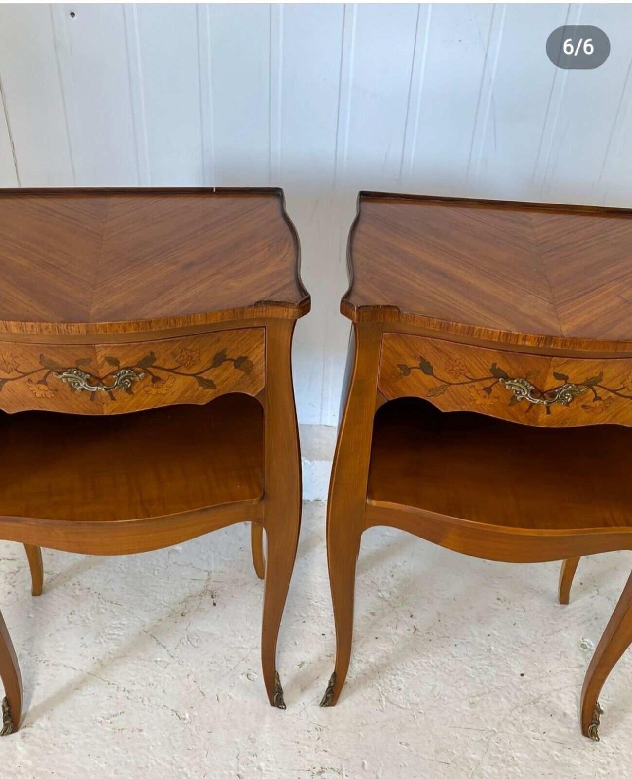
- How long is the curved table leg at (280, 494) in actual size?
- 0.5 m
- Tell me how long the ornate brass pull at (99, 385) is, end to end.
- 0.1 m
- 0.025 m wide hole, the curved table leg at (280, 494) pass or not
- No
